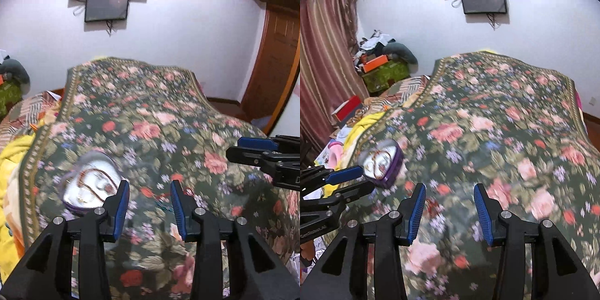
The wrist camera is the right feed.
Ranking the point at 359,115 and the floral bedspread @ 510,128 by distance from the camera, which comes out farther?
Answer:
The point at 359,115
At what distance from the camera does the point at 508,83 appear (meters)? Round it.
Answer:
0.52 m
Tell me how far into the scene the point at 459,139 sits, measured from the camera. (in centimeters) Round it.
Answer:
26 cm
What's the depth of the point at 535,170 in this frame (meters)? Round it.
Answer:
0.20 m
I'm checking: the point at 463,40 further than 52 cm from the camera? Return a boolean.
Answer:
True
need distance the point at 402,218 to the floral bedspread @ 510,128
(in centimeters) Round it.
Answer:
28 cm
